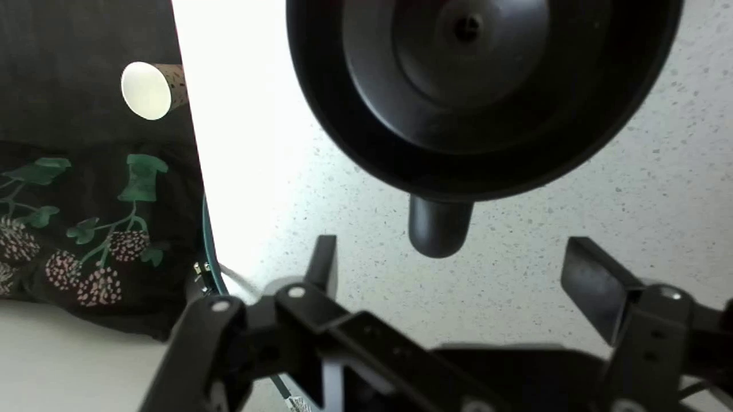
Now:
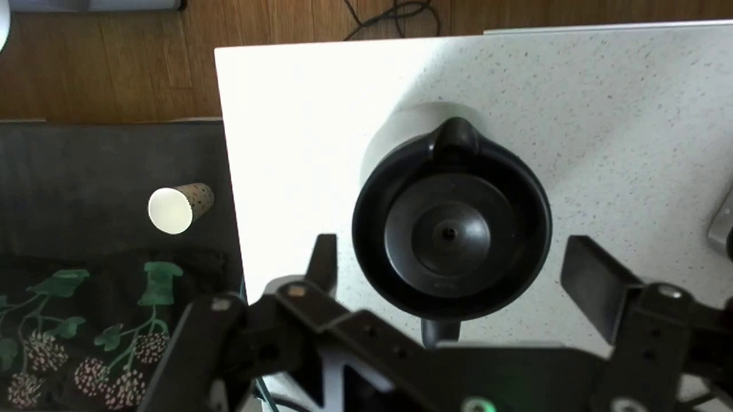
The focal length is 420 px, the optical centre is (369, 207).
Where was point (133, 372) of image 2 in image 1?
[106, 269]
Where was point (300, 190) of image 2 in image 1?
[268, 32]
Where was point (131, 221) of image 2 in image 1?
[114, 106]
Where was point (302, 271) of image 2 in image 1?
[272, 151]
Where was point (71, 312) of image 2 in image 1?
[45, 201]
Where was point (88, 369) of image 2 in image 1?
[59, 262]
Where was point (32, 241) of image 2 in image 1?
[11, 124]
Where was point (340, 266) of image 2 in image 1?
[321, 148]
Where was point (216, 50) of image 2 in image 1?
out of view
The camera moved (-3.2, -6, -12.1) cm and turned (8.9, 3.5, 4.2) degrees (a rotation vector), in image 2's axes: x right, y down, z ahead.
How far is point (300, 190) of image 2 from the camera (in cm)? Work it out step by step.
Same point in image 1: (268, 32)
Lens distortion: small
With the camera's turn undone = (268, 32) rotated by (-8.9, -3.5, -4.2) degrees = (236, 111)
Disparity in y = 111 - 190 = -79 px
Pixels from centre = 111 - 207 = -96 px
Depth = (focal length * move down - pixels from centre * move ahead) / disparity = (420 * (-6) - (-96) * (-12.1)) / (-79) = (-2520 - 1161.6) / (-79) = -3681.6 / (-79) = 46.6 cm
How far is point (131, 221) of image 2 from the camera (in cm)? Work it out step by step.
Same point in image 1: (114, 106)
Lens distortion: small
With the camera's turn undone = (114, 106) rotated by (-8.9, -3.5, -4.2) degrees = (79, 190)
Disparity in x = 79 - 131 = -52 px
Pixels from centre = 79 - 369 = -290 px
Depth = (focal length * move right - pixels from centre * move ahead) / disparity = (420 * (-3.2) - (-290) * (-12.1)) / (-52) = (-1344 - 3509) / (-52) = -4853 / (-52) = 93.3 cm
